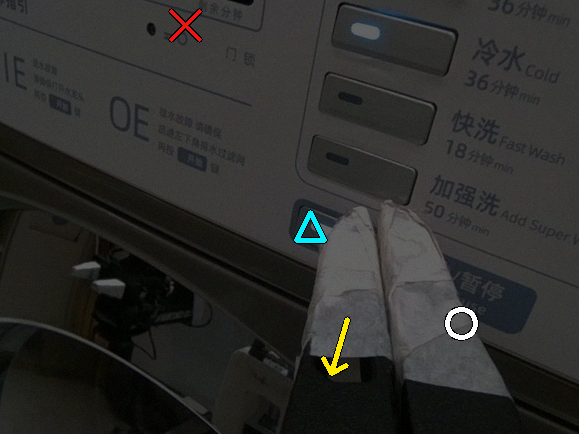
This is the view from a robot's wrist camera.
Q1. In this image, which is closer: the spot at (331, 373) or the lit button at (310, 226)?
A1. spot at (331, 373)

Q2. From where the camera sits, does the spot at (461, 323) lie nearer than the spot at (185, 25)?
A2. Yes.

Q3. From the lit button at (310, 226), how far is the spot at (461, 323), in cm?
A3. 6.4

